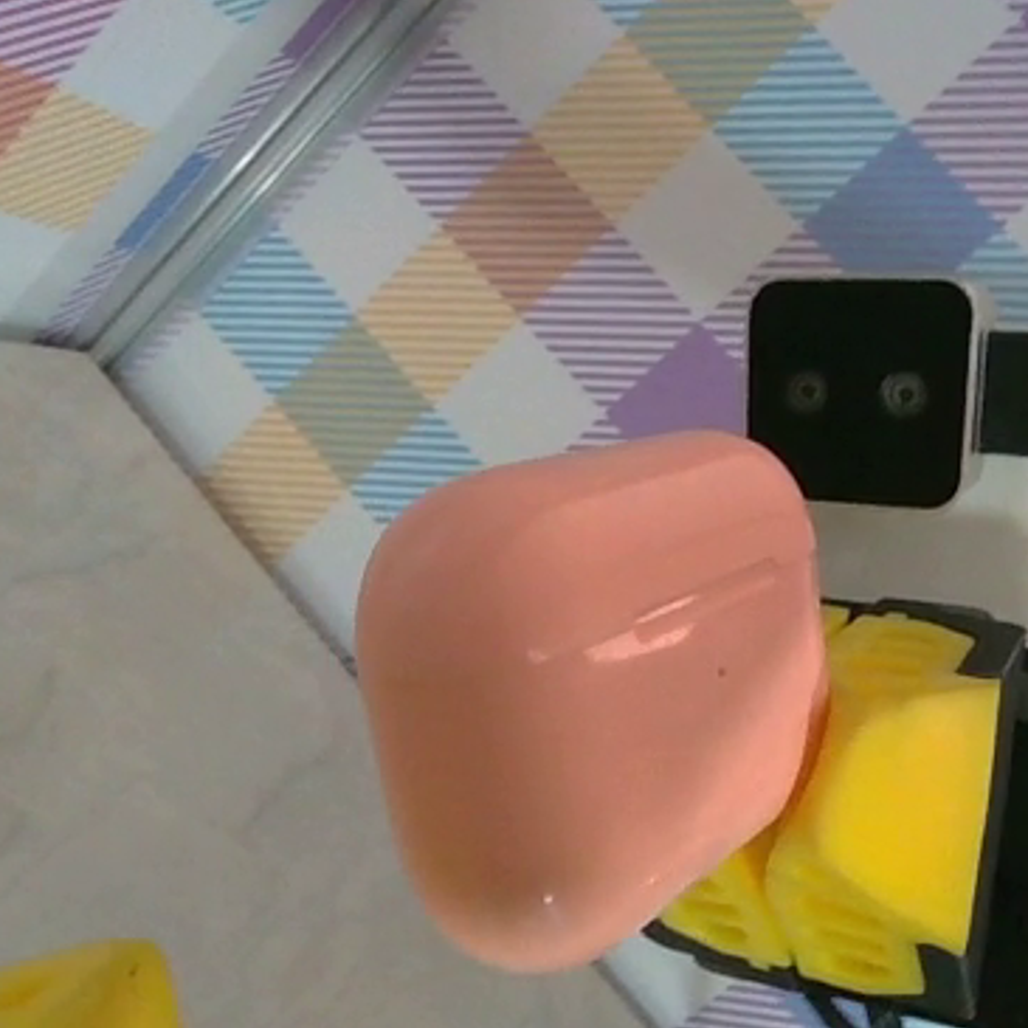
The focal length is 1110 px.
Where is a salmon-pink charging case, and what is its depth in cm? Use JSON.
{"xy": [590, 649], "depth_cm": 9.2}
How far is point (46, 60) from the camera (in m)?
0.594
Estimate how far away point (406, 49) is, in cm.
75.0
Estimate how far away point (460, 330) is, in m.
0.770
